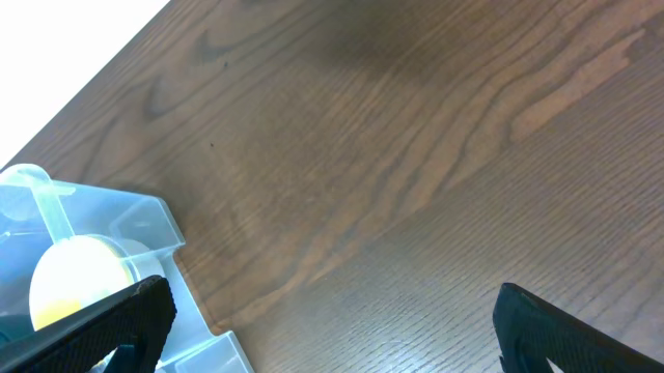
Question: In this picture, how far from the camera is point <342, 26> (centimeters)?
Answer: 32.1 cm

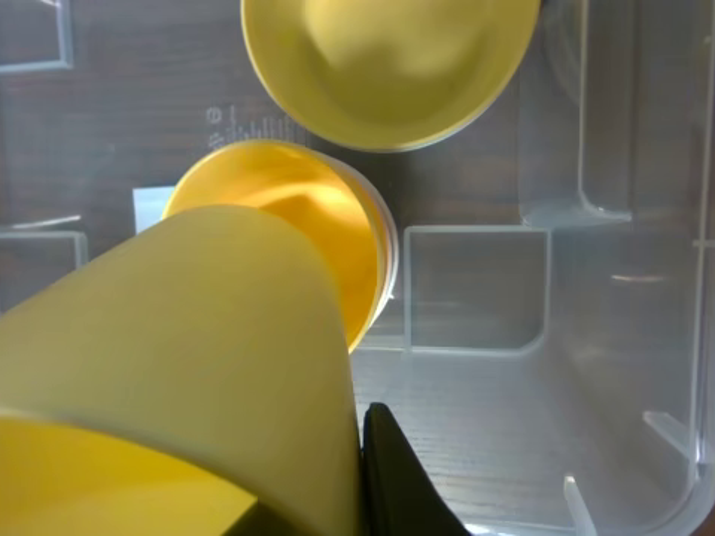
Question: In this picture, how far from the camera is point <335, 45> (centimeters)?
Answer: 23.4 cm

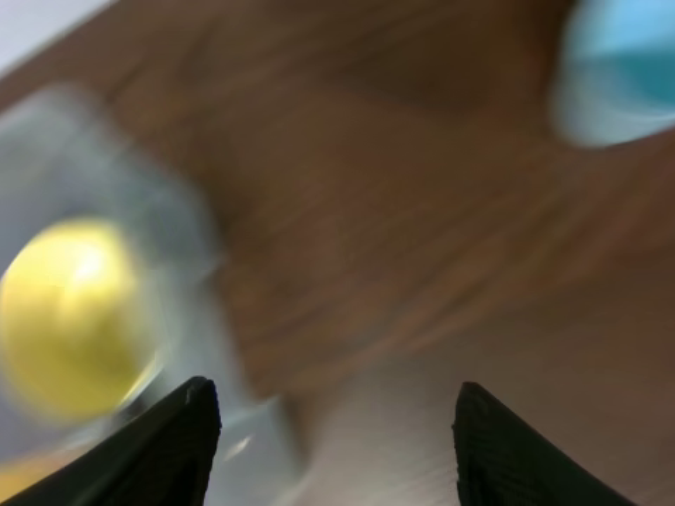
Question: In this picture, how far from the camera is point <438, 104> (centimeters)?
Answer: 31.0 cm

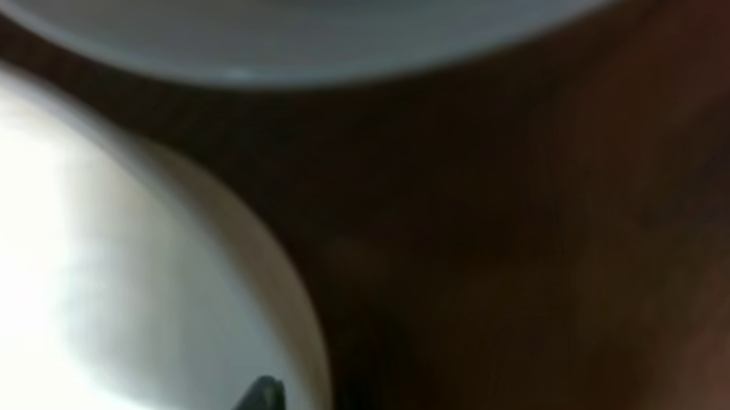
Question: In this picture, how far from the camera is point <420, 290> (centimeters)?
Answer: 9.7 cm

